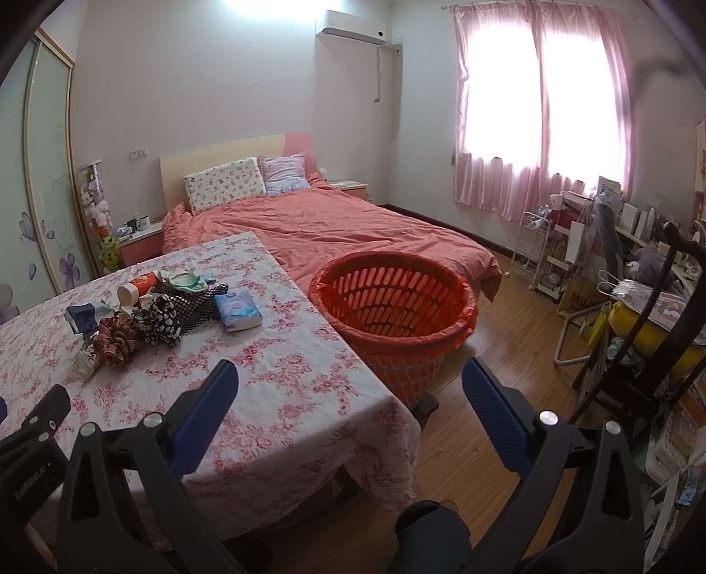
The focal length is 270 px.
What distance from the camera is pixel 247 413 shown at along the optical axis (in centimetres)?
23.2

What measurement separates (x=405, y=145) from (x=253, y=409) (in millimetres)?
3276

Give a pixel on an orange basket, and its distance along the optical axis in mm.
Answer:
(397,309), 609 mm

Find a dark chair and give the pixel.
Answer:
(651, 376)

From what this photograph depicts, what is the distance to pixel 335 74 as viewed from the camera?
2.22 meters

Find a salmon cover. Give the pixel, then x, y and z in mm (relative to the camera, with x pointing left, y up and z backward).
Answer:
(336, 225), at (85, 353, -1501)

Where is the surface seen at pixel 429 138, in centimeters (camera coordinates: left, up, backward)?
(-86.7, 165.0, -257.1)

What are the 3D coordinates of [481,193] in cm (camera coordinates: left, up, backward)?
(-124.4, 91.3, -227.5)

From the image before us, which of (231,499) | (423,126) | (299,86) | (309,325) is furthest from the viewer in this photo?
(423,126)

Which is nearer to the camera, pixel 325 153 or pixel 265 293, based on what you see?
pixel 265 293

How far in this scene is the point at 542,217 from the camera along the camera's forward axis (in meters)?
1.59

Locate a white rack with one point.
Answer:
(536, 247)

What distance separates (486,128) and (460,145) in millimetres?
336

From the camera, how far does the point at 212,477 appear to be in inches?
6.79

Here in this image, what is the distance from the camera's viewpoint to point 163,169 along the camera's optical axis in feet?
5.60

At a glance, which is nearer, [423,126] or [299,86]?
[299,86]

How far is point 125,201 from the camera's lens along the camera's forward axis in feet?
5.40

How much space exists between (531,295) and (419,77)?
258.3cm

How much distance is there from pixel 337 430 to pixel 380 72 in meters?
3.53

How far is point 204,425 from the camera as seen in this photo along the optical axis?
0.248ft

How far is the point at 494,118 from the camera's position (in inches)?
73.36
